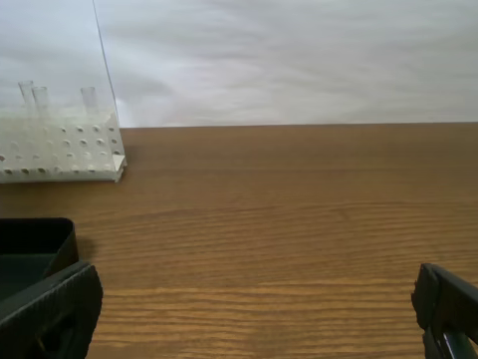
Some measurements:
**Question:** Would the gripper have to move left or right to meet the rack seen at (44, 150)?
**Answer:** left

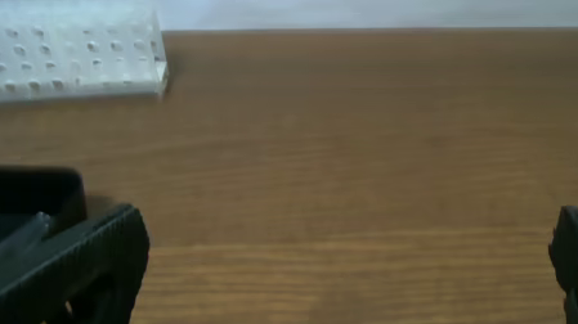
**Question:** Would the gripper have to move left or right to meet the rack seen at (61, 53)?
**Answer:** left

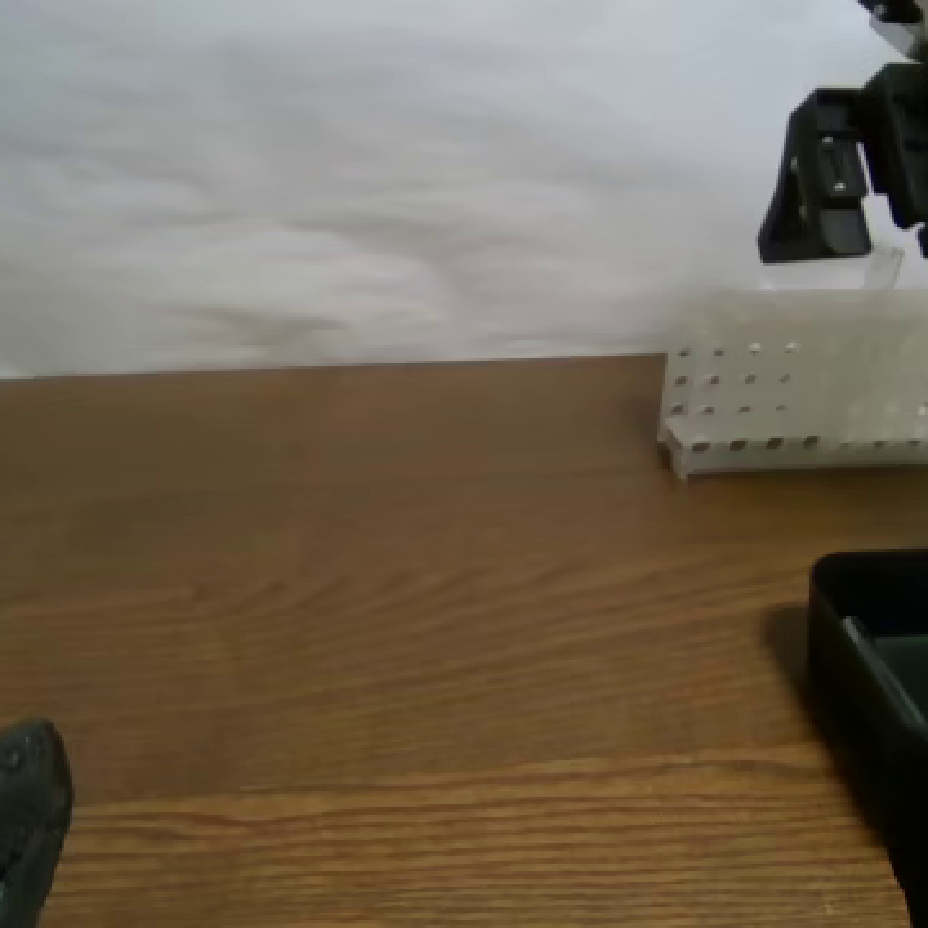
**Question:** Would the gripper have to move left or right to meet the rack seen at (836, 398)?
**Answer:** right

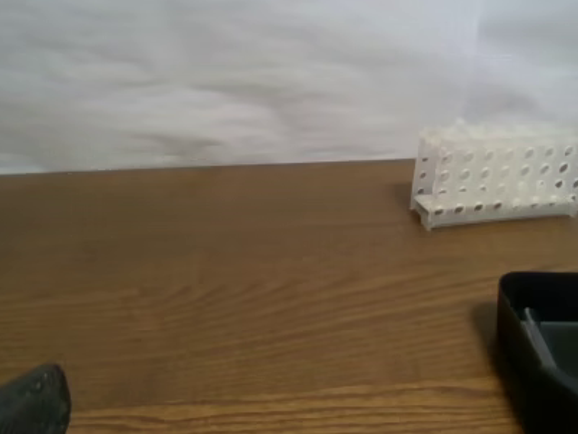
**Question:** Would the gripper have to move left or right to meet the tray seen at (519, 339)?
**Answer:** right

